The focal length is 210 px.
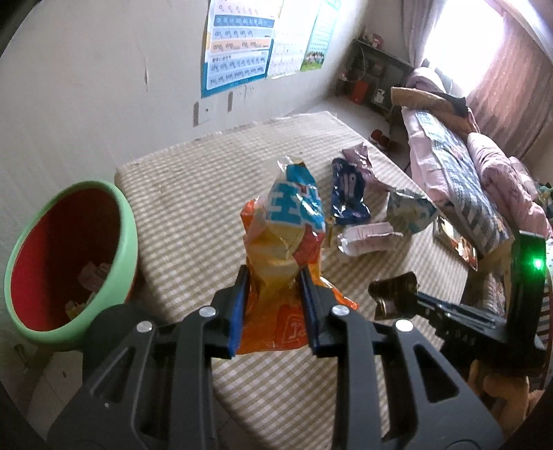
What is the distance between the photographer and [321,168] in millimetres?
369

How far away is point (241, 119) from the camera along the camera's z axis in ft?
2.834

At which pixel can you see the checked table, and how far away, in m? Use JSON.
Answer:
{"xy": [193, 193], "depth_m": 0.278}

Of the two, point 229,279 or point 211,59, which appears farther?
point 211,59

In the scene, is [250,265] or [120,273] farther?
[120,273]

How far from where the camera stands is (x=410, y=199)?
0.290 metres

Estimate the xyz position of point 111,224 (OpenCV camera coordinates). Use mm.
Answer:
(-256, 10, 261)

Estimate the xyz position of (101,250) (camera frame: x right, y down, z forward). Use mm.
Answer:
(-320, 61, 293)

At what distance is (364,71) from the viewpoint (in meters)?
1.789

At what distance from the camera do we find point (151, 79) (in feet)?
1.221

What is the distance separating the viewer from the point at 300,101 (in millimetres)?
1344

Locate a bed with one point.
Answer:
[467,166]

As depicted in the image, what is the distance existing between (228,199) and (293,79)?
3.610 ft

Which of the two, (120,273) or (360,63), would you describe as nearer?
(120,273)

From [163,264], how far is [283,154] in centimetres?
27.0

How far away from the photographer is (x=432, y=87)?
1.266 metres

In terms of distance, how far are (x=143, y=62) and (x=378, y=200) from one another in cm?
59.0

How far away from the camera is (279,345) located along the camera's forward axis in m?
0.116

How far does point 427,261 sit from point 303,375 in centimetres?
27.7
